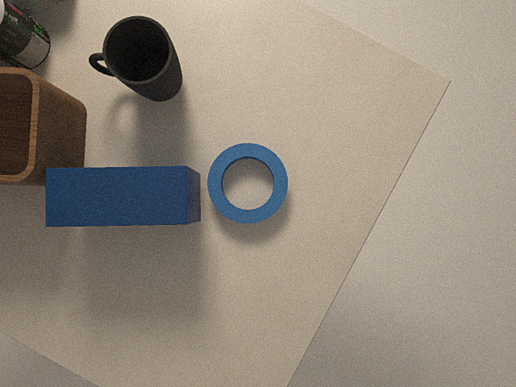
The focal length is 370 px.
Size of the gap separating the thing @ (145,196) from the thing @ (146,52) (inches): 4.0
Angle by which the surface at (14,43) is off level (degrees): 90
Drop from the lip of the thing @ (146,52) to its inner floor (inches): 3.9
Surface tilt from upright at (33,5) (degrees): 0
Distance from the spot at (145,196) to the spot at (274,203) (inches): 7.0
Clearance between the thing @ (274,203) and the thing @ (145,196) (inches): 0.5
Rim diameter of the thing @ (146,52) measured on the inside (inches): 3.1
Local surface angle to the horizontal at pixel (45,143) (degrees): 90
